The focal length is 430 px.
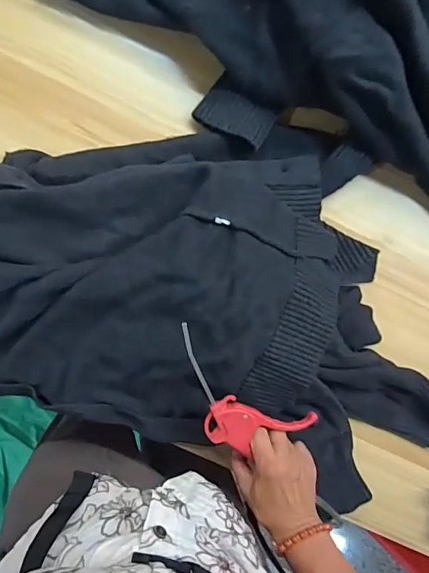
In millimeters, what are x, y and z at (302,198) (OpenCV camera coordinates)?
(96, -96, 518)

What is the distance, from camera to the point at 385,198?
1.807ft

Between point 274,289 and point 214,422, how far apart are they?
16.0cm

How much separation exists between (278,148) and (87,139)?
0.219 m

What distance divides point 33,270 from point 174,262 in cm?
15.3

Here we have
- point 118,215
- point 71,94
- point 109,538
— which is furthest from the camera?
point 71,94

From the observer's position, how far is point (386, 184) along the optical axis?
0.563 m

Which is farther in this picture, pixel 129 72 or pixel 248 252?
pixel 129 72

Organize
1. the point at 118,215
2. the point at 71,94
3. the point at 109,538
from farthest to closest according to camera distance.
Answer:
the point at 71,94 → the point at 118,215 → the point at 109,538

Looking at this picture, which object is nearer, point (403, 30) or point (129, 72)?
point (403, 30)

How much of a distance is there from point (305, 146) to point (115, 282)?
269 millimetres

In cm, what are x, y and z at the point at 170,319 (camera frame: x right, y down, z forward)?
(-5.0, 3.8, 45.7)

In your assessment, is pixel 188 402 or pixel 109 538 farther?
pixel 188 402

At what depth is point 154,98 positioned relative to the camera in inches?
19.97

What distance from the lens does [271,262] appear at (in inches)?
18.39

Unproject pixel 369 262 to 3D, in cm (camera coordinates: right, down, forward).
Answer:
(18.3, -2.4, 54.7)

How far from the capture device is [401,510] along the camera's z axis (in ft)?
1.882

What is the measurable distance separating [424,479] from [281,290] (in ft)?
1.117

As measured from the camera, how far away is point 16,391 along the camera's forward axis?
0.485 metres

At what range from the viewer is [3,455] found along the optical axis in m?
1.145

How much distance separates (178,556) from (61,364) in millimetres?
240

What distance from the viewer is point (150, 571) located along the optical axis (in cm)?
27.8

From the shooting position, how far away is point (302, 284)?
487 mm
